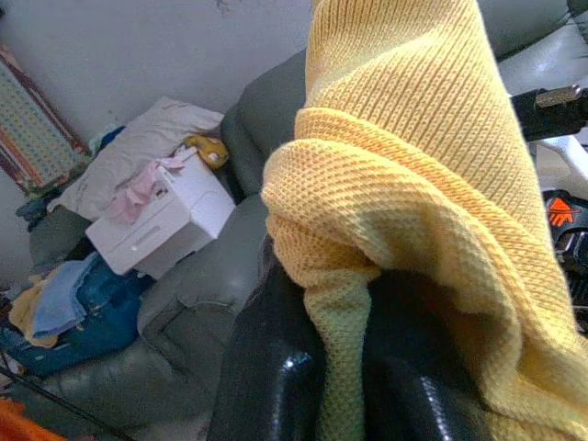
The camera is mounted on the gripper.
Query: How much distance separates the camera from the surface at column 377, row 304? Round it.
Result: Estimated at 6 centimeters.
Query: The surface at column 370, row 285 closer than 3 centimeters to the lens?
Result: No
